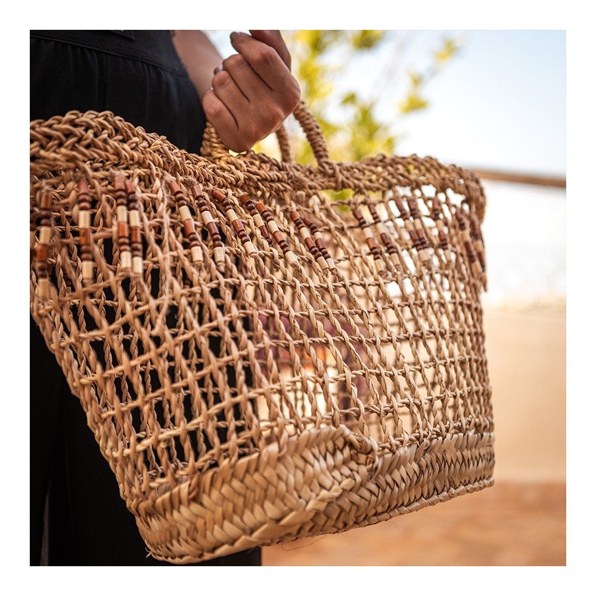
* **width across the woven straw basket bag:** 41.0 cm.
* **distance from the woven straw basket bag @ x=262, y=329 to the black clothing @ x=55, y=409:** 26.6 cm.
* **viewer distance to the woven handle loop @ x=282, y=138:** 90.2 cm.
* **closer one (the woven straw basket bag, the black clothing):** The woven straw basket bag.
